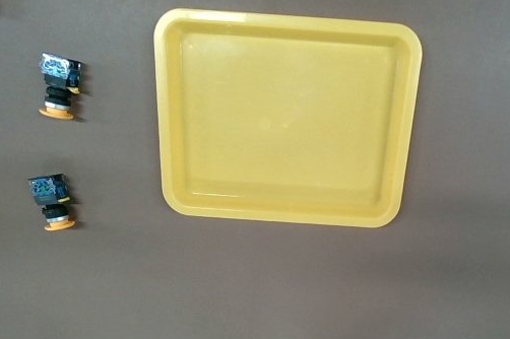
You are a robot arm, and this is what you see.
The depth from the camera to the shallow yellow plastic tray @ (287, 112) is 538 mm.
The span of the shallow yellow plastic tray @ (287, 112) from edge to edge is 334 mm.
